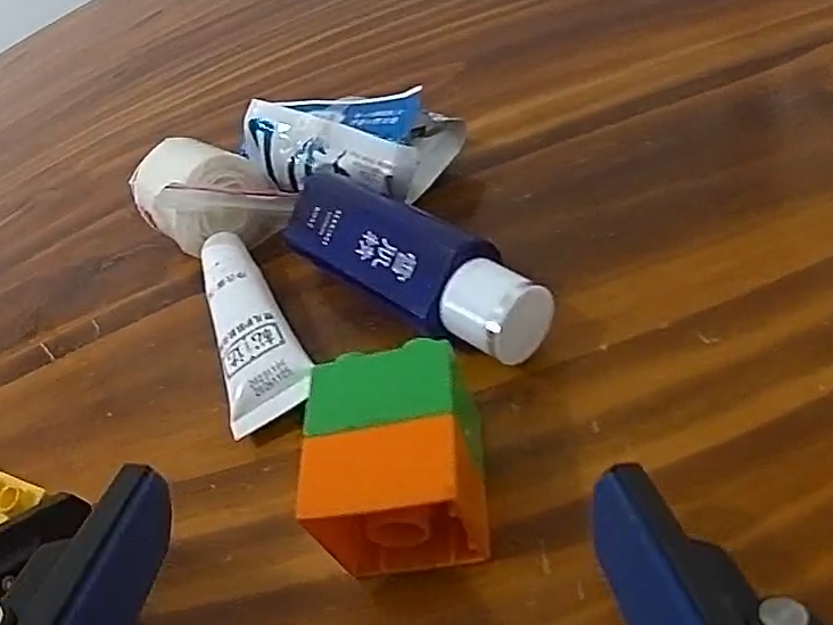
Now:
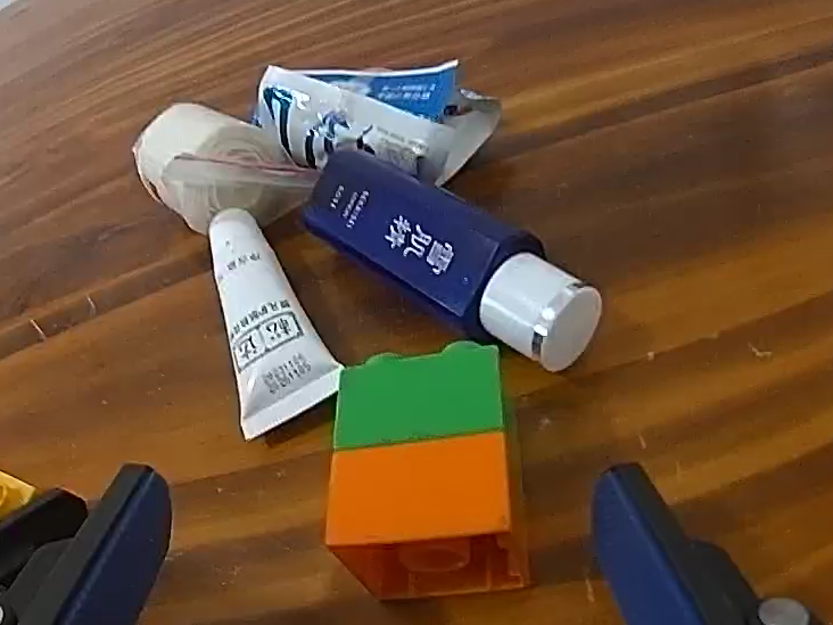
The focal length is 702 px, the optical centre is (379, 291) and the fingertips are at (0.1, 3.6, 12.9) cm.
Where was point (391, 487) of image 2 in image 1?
[354, 467]
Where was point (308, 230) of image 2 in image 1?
[291, 249]
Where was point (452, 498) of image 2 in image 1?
[407, 474]
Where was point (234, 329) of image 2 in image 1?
[224, 341]
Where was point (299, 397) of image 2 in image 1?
[282, 399]
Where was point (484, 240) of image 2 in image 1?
[442, 248]
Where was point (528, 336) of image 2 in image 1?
[483, 333]
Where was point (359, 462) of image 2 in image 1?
[325, 447]
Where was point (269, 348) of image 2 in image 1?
[254, 356]
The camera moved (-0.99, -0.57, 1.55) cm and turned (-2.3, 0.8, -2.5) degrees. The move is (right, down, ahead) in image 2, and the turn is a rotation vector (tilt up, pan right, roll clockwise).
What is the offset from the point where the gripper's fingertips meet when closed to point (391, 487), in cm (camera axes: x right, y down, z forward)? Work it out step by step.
Match in image 1: (354, 467)
Lens distortion: small
With the camera's turn undone = (354, 467) rotated by (2.3, -0.8, 2.5) degrees = (337, 436)
Shift in x = 337 - 391 = -54 px
Pixels from centre = 337 - 379 = -42 px
Depth = (focal length * move right - pixels from centre * move ahead) / shift = (702 * (-0.99) - (-42) * 1.55) / (-54) = (-694.98 - (-65.1)) / (-54) = -629.88 / (-54) = 11.7 cm
Right of the camera = (x - centre x) * depth / focal length = (391 - 379) * 11.7 / 702 = 0.2 cm
Down from the camera = (y - centre y) * depth / focal length = (487 - 291) * 11.7 / 702 = 3.3 cm
From the fingertips = (right, down, depth) - fingertips = (0.2, 3.3, 11.7) - (0.1, 3.6, 12.9) = (0.1, -0.3, -1.2) cm
Between the fingers? yes
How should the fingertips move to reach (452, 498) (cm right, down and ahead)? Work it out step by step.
Match in image 1: (407, 474)
Lens distortion: small
With the camera's turn undone = (407, 474) rotated by (2.3, -0.8, 2.5) degrees = (390, 445)
Shift in x = 390 - 452 = -62 px
Pixels from centre = 390 - 379 = 11 px
Depth = (focal length * move right - pixels from centre * move ahead) / shift = (702 * (-0.99) - 11 * 1.55) / (-62) = (-694.98 - 17.05) / (-62) = -712.03 / (-62) = 11.5 cm
Right of the camera = (x - centre x) * depth / focal length = (452 - 379) * 11.5 / 702 = 1.2 cm
Down from the camera = (y - centre y) * depth / focal length = (498 - 291) * 11.5 / 702 = 3.4 cm
From the fingertips = (right, down, depth) - fingertips = (1.2, 3.4, 11.5) - (0.1, 3.6, 12.9) = (1.1, -0.2, -1.4) cm
Between the fingers? yes
